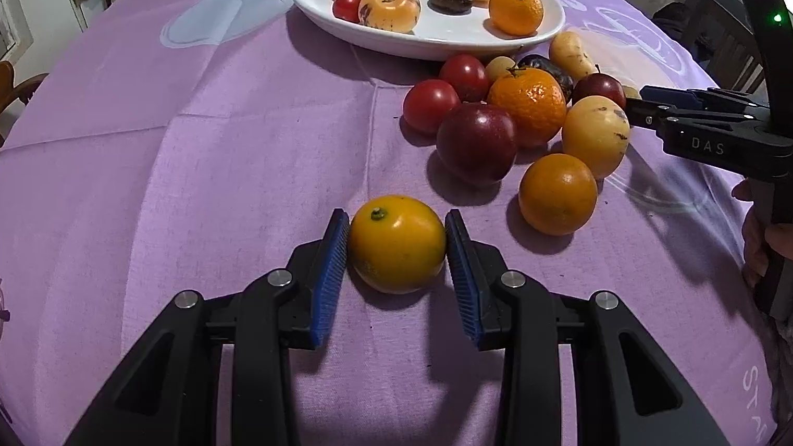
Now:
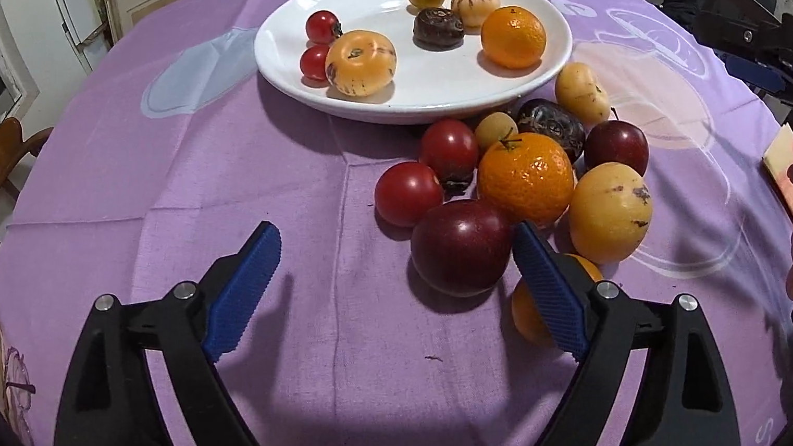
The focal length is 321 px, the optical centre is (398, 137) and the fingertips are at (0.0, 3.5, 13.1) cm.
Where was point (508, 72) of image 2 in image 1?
[509, 36]
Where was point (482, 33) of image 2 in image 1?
[490, 3]
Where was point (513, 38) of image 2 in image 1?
[517, 7]
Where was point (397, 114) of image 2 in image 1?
[424, 44]
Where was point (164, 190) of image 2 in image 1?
[191, 101]
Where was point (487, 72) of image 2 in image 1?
[492, 35]
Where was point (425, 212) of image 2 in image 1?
[447, 118]
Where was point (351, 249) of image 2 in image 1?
[381, 149]
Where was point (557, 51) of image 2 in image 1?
[551, 24]
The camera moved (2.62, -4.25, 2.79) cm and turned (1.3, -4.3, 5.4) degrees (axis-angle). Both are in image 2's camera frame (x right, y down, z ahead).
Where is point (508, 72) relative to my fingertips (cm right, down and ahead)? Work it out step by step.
In image 1: (509, 36)
Lens distortion: too large to triangulate
Depth ≈ 22.0 cm
Right of the camera ≈ 8.0 cm
Down from the camera ≈ -4.7 cm
Offset = (right, down, depth) - fingertips = (8.0, -4.7, 22.0) - (0.0, 3.5, 13.1) = (8.0, -8.2, 8.9) cm
Is that point where the fingertips would close? no
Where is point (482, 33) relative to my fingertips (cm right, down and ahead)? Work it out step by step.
In image 1: (490, 3)
Lens distortion: too large to triangulate
Depth ≈ 21.7 cm
Right of the camera ≈ 6.1 cm
Down from the camera ≈ -7.5 cm
Offset = (right, down, depth) - fingertips = (6.1, -7.5, 21.7) - (0.0, 3.5, 13.1) = (6.1, -11.0, 8.6) cm
Is that point where the fingertips would close? no
